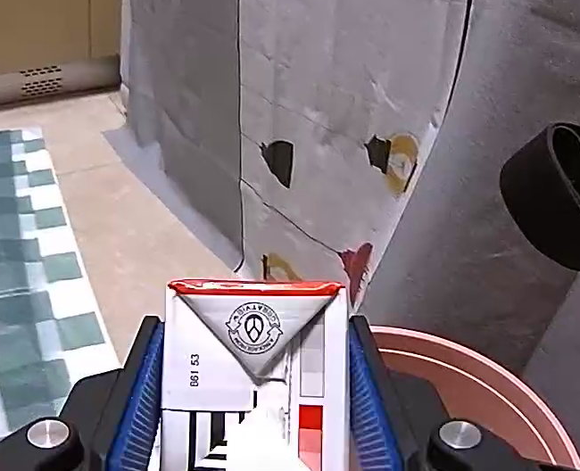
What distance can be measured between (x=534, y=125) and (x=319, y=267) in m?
0.359

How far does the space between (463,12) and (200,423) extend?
1.221ft

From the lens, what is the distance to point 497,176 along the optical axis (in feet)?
1.102

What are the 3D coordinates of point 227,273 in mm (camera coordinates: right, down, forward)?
(-92, 57, 813)

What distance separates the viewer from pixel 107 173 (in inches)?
38.89

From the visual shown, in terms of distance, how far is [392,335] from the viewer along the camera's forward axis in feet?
1.220

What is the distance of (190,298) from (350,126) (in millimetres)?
437

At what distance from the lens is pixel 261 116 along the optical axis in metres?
0.639

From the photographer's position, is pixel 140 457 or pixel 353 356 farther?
pixel 353 356

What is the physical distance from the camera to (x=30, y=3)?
1008 millimetres

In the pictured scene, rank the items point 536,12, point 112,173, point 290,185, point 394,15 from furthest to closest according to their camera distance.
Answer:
point 112,173
point 290,185
point 394,15
point 536,12

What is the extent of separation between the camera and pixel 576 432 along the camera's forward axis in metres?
0.353

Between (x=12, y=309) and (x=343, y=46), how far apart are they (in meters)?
0.367

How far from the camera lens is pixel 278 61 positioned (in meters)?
0.576

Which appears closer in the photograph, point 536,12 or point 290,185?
point 536,12

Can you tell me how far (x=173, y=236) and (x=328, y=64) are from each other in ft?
1.463

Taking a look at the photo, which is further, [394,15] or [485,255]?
[394,15]

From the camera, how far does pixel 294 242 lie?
66.3 centimetres

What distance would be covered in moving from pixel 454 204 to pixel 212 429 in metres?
0.292

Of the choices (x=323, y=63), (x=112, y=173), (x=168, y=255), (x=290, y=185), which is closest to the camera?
(x=323, y=63)

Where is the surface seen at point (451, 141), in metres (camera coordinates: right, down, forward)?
(0.112, -0.064, 0.365)

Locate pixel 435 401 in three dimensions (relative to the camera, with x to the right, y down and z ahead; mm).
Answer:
(25, 29, 90)

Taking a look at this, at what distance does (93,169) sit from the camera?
0.994 meters
